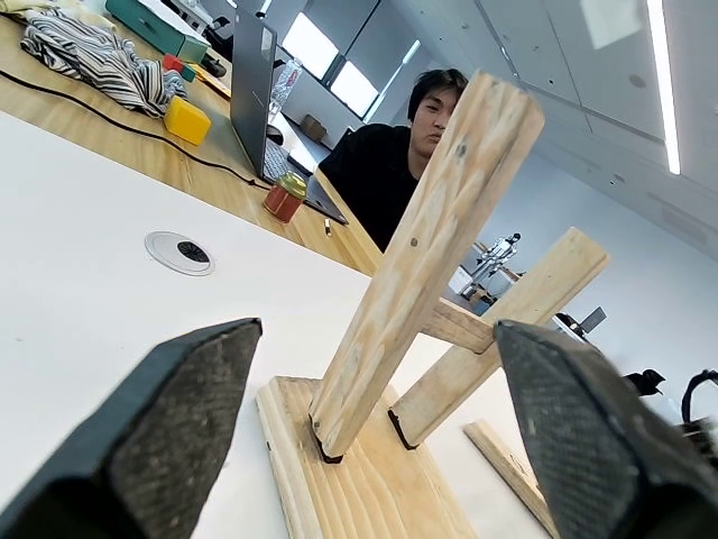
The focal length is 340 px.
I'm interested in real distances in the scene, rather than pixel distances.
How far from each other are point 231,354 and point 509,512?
39.9cm

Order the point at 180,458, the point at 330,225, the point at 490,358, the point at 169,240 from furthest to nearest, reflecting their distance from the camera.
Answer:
the point at 330,225, the point at 169,240, the point at 490,358, the point at 180,458

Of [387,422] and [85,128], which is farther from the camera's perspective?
[85,128]

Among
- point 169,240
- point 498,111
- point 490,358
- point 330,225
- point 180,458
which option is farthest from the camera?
point 330,225

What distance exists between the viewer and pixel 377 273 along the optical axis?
190mm

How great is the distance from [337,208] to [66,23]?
0.562 metres

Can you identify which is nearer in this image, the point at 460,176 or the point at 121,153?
the point at 460,176

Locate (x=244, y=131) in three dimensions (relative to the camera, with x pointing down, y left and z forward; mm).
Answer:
(-349, 268, 727)

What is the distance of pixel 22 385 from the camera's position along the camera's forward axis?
6.58 inches

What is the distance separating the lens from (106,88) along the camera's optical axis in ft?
1.632

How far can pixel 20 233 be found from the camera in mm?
227

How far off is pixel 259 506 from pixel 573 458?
194 millimetres

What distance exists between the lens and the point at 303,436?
0.223 metres

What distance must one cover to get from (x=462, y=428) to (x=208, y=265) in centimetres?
35.8

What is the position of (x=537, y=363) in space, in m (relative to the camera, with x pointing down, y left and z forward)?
(0.015, -0.037, 0.074)

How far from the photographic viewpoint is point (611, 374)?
62mm

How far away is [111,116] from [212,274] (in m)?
0.326

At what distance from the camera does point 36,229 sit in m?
0.238

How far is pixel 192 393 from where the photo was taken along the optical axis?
0.065 m

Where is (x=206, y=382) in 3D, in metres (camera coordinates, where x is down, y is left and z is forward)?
(0.018, 0.033, 0.070)

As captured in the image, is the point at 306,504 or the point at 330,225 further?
the point at 330,225

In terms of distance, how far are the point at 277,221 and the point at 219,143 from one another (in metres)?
0.234

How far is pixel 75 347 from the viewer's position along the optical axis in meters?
0.199
